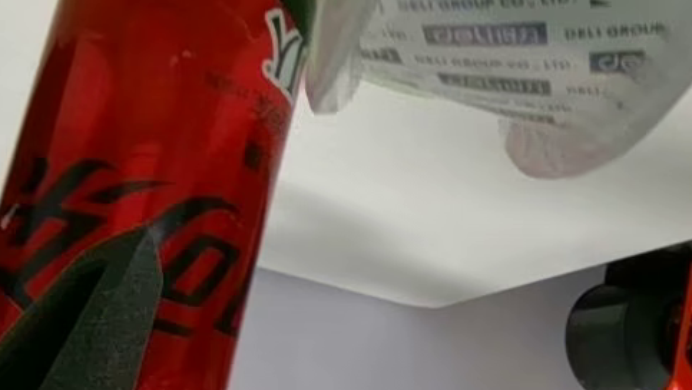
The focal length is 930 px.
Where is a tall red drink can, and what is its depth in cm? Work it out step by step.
Pixel: (182, 22)
Edges: (39, 73), (283, 142)
Size in the image = √((283 − 39)² + (142 − 73)²) = 254 px
Physical size ≈ 5.2 cm
Depth = focal length × physical size / size in the image = 930 × 5.2 / 254 = 19.0 cm
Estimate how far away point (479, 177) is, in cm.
44.1
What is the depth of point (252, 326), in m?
0.74
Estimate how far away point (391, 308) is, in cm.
79.3
